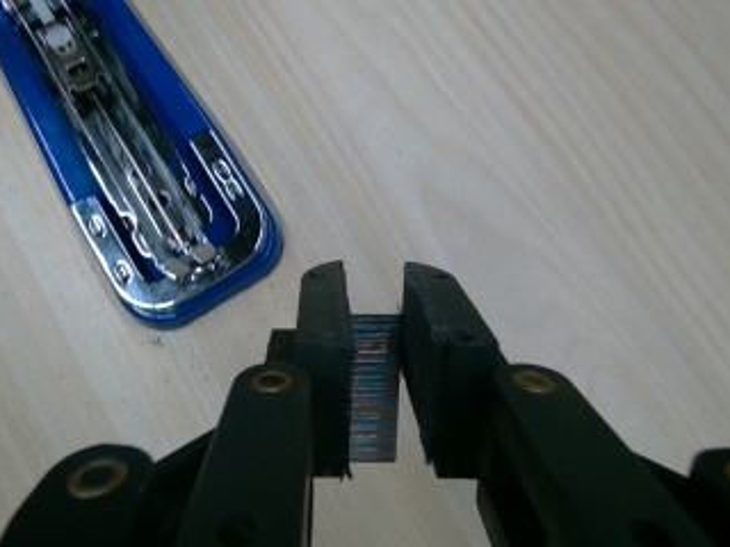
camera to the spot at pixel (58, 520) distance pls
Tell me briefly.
The spot at pixel (58, 520) sits about 49 millimetres away.
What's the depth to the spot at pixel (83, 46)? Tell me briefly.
Close to 149 millimetres.
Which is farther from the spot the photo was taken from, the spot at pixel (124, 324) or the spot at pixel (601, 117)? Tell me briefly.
The spot at pixel (601, 117) is deeper.
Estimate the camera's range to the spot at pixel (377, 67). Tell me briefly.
Roughly 191 millimetres.
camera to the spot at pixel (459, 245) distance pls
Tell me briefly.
Maybe 182 millimetres.
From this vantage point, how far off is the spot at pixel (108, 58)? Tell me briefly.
That's 154 millimetres.
